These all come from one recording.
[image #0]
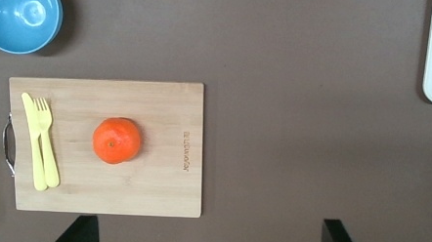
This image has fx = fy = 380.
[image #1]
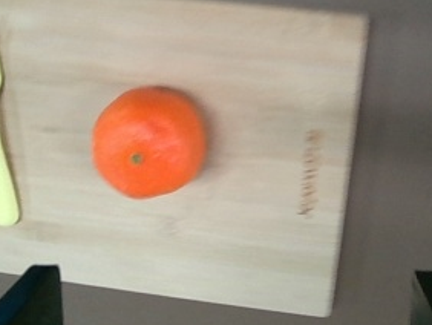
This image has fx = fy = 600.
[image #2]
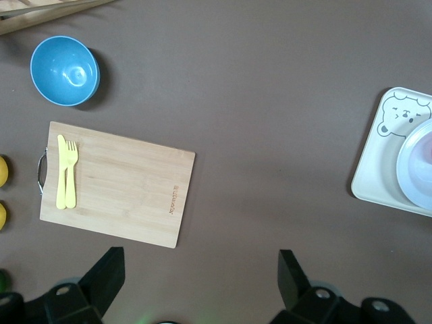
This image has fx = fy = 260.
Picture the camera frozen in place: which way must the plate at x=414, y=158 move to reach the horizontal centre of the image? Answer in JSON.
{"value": "left"}
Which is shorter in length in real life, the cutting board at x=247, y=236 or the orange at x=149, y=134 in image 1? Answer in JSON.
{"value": "orange"}
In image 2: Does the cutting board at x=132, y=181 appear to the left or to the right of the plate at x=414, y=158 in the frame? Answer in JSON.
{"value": "left"}
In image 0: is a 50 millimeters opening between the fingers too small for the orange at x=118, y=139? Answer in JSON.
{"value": true}
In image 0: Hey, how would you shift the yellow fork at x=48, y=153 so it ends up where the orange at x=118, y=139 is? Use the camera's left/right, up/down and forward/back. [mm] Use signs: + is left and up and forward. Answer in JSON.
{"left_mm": -138, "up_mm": 30, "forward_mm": -52}
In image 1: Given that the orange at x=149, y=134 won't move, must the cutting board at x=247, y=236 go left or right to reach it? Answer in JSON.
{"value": "left"}
